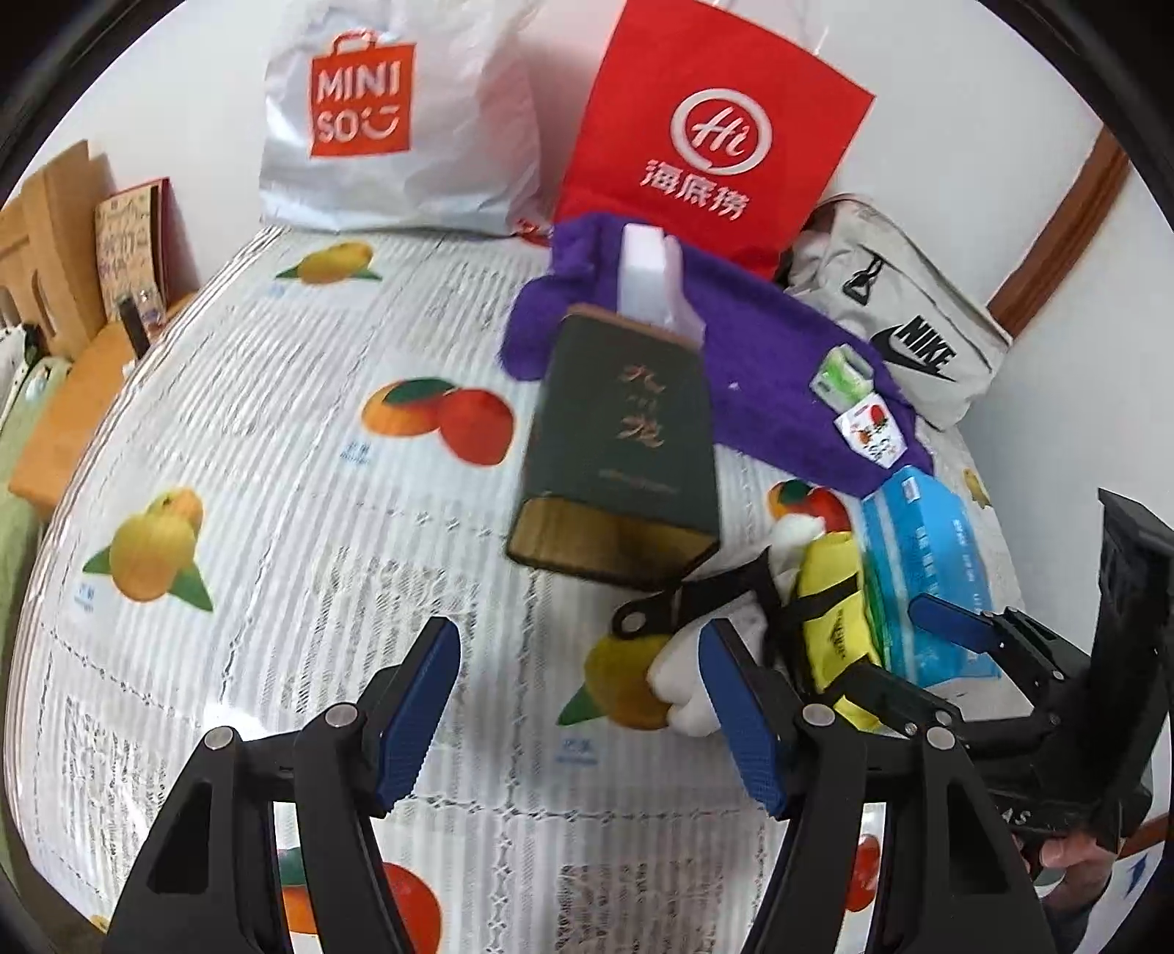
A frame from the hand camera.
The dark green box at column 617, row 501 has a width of 8 centimetres.
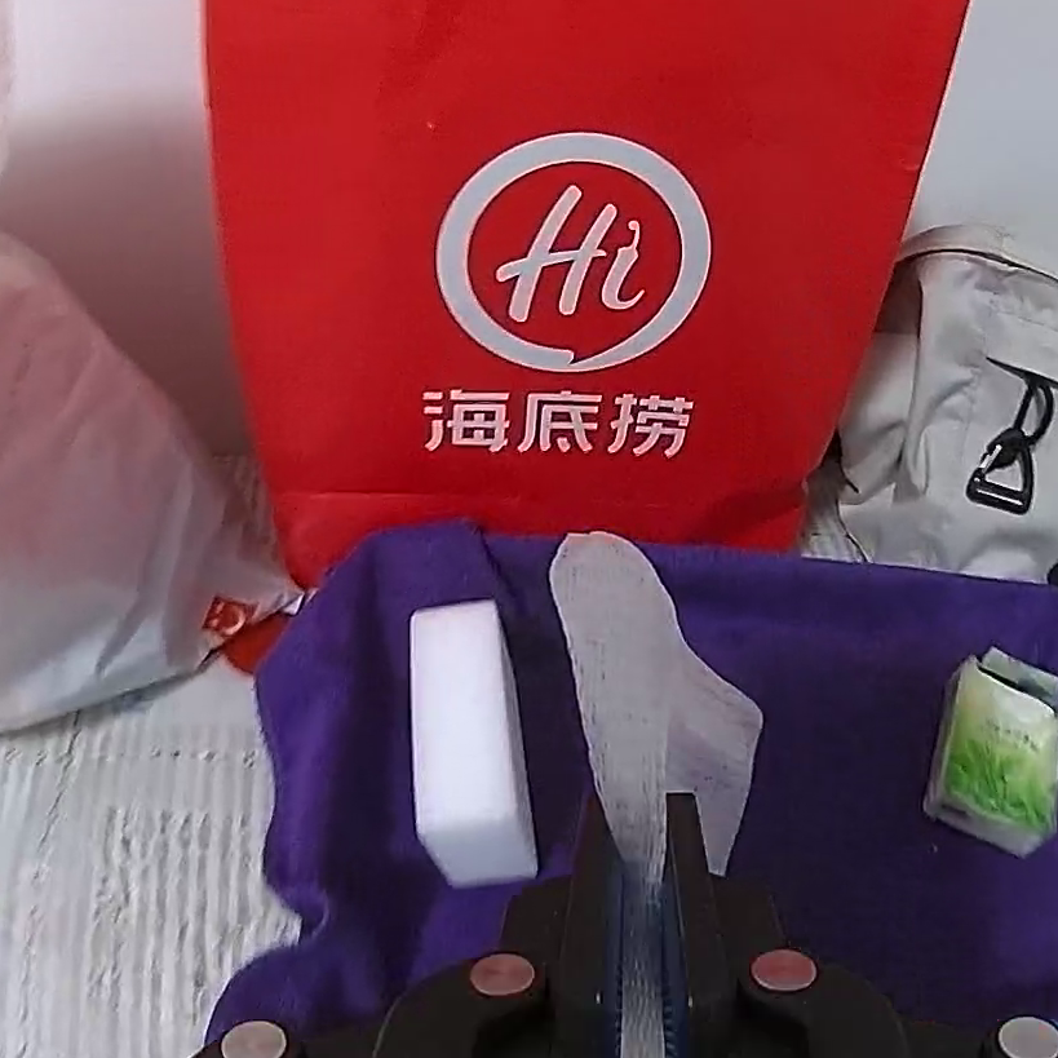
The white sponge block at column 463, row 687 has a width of 3 centimetres.
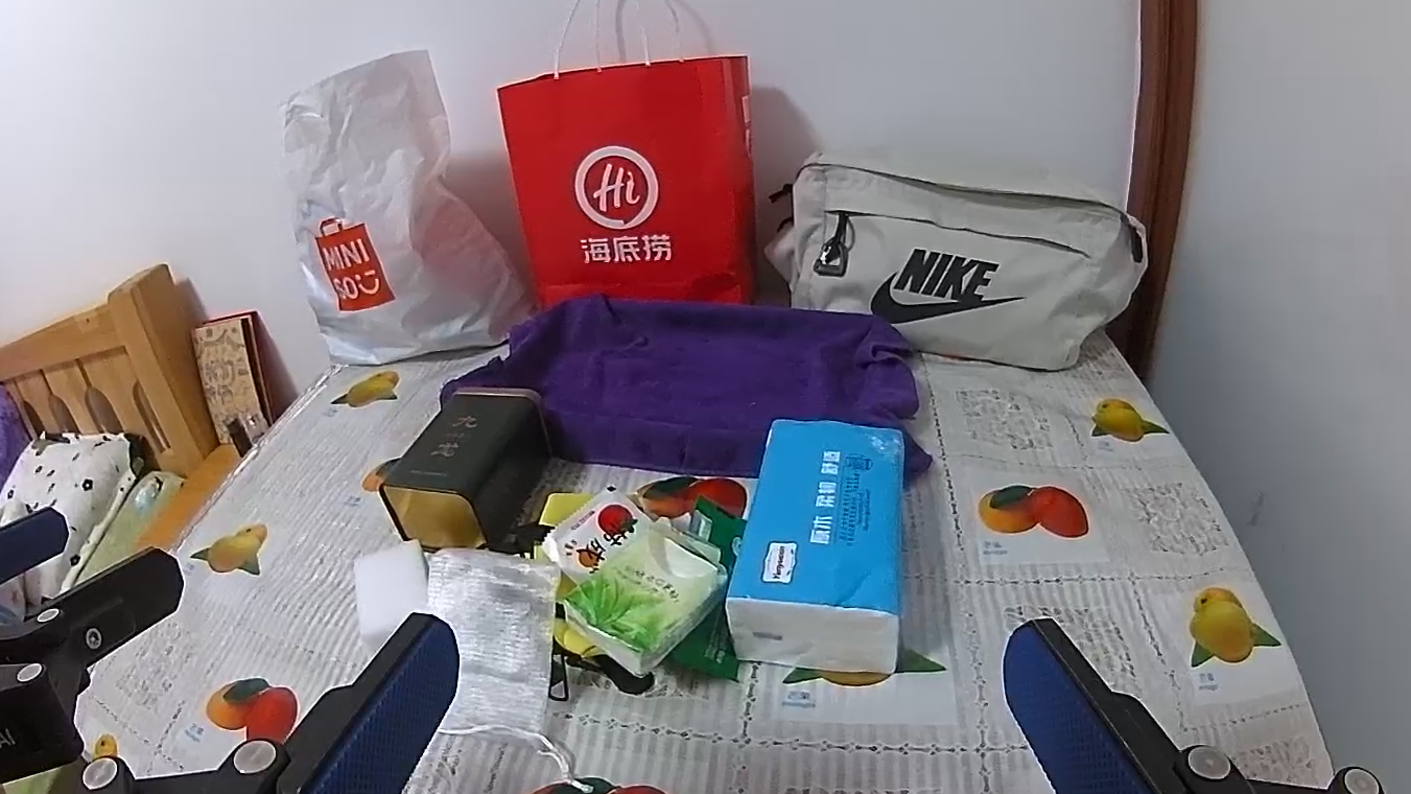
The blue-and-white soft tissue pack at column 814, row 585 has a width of 8 centimetres.
